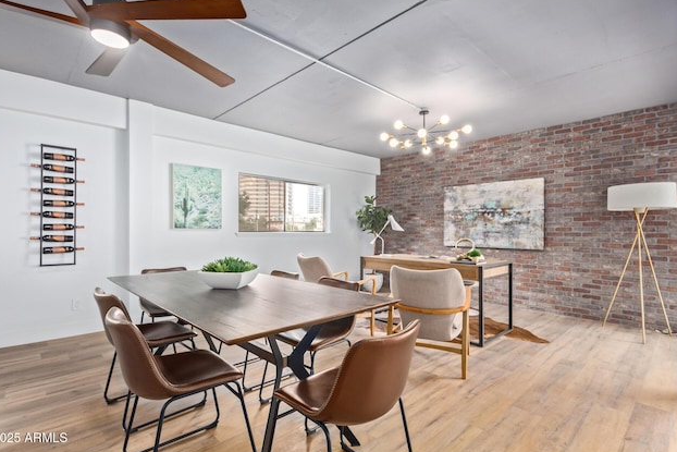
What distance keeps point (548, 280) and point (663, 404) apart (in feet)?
8.57

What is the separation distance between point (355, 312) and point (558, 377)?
2.15 metres

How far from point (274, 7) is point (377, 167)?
4.86 meters

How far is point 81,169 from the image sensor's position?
3752mm

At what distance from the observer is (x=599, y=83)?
339 centimetres

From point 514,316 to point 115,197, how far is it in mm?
5142

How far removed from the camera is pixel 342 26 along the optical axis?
2.43m

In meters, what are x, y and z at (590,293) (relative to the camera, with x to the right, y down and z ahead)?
(3.22, 0.86, 4.45)

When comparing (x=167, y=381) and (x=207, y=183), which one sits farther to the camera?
(x=207, y=183)

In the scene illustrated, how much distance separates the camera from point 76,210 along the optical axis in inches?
146

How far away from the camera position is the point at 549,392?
2488mm

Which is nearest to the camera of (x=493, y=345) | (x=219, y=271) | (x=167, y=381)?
(x=167, y=381)

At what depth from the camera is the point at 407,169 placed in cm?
652

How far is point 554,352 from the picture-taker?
329 cm

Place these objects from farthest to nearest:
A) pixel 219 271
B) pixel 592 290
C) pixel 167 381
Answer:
pixel 592 290 → pixel 219 271 → pixel 167 381

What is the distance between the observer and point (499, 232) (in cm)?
523

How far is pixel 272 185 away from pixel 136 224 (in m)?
2.11

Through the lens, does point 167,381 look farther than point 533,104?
No

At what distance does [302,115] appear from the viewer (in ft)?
14.4

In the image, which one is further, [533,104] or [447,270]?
[533,104]

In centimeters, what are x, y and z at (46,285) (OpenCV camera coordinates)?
(-297, 61, 353)

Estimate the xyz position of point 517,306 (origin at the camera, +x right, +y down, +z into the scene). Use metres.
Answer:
(2.60, 1.17, 5.06)

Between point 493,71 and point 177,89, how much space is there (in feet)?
10.2
